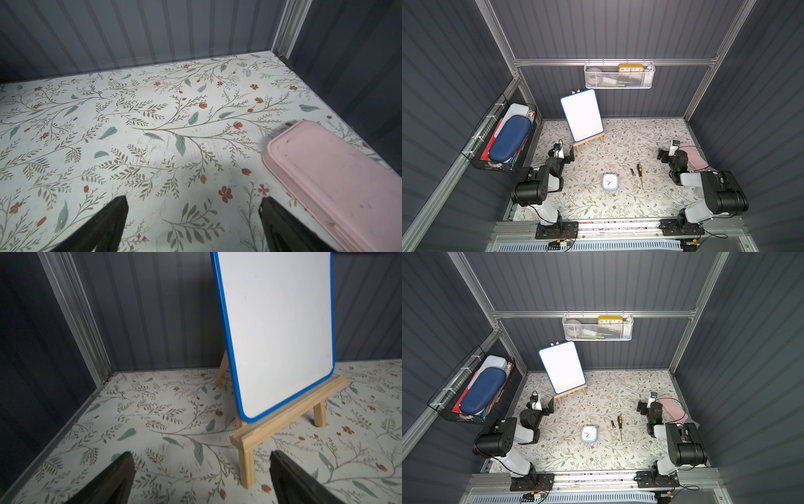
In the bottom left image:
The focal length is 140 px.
sideways offset of the wooden easel at (246, 461) from fingertips ... 5.6 centimeters to the right
the wooden easel at (246, 461) camera distance ... 17.1 centimeters
the whiteboard at (277, 327) L/R ... right
up/down move to align with the wooden easel at (246, 461) (tool frame) ... 7.4 centimeters down
